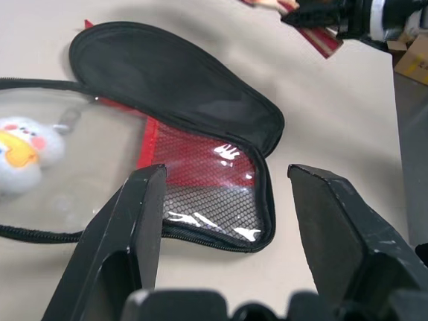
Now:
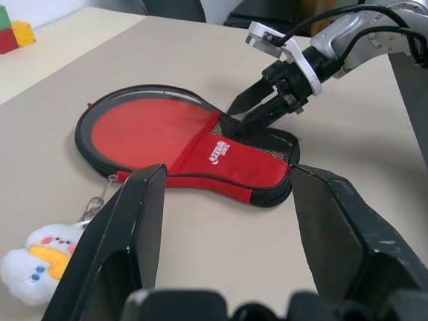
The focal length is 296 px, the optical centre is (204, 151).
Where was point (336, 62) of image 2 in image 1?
moved
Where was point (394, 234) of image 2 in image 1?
on the gripper
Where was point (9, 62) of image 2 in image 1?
out of view
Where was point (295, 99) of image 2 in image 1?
moved
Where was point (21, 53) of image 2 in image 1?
out of view
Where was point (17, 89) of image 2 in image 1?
out of view
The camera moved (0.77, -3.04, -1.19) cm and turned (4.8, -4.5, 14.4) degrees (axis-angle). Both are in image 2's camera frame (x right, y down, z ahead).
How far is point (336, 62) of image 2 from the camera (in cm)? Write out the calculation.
Match in image 1: it moved, so can't triangulate
Depth by eye ≈ 33.2 cm
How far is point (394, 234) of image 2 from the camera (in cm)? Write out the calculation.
Match in image 1: it moves with the camera, so can't triangulate
Depth by eye ≈ 6.4 cm
